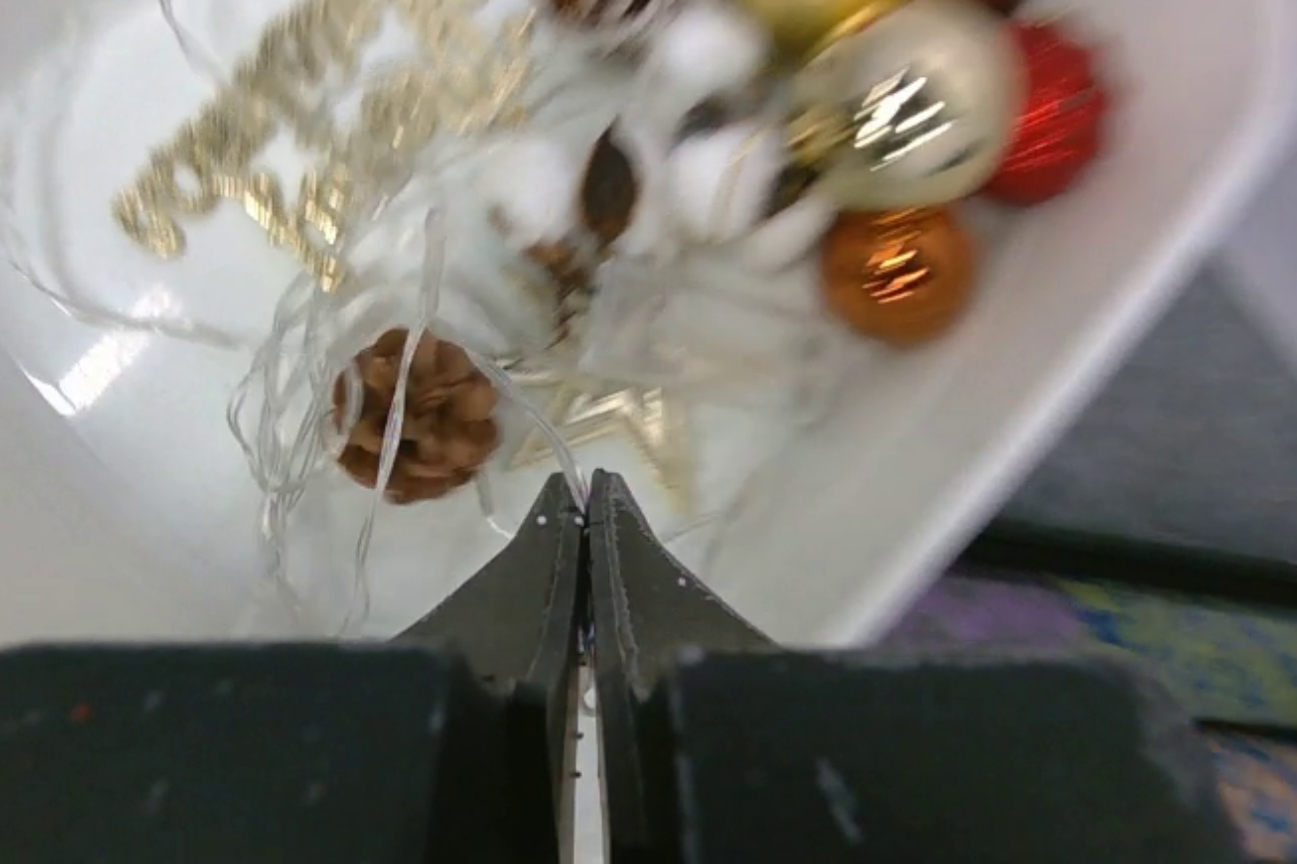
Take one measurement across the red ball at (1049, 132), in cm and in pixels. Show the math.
True span: about 4.6 cm
Endpoints: (1038, 201), (1065, 36)
Apparent span = sqrt((1065 - 1038)^2 + (201 - 36)^2) = 167 px
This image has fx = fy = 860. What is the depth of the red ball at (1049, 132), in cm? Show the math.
Distance from the camera = focal length * true span / apparent span = 860 * 4.6 / 167 = 23.7 cm
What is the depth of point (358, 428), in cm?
22.9
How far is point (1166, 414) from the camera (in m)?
0.309
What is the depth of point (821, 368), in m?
0.275
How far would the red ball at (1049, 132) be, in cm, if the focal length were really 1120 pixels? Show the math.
Distance from the camera = focal length * true span / apparent span = 1120 * 4.6 / 167 = 30.9 cm
